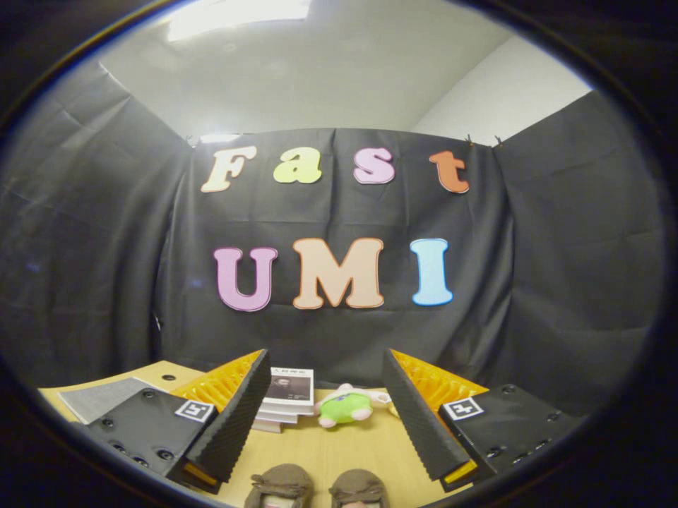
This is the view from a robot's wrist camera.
[request] Estimate, in the real 3D scene, the distance from pixel column 366, row 92 to pixel column 490, row 192. Reply in plain English.
[reply] It's about 59.6 in.
[request] What's the z-distance of pixel column 216, row 228 from the camera? Reply in plain English.
[reply] About 39.2 in.
[request] Check the photo: how much farther is pixel column 346, row 133 than pixel column 239, row 326? Reply in plain English.
[reply] Approximately 10.0 in.
